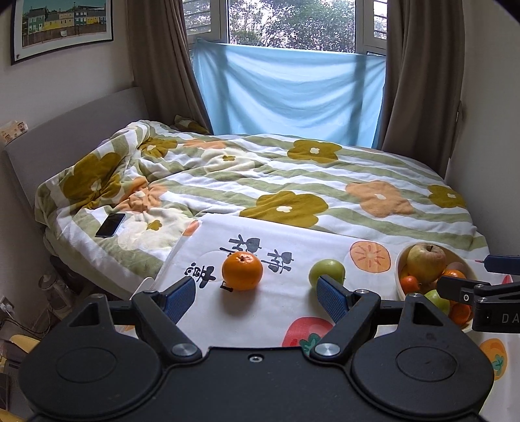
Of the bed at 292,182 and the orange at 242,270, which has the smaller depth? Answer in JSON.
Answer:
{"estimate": "orange"}
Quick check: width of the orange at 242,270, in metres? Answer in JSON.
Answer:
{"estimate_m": 0.060}
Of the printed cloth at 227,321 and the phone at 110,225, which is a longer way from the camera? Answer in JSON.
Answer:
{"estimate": "phone"}
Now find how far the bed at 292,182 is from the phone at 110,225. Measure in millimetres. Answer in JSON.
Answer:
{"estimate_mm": 729}
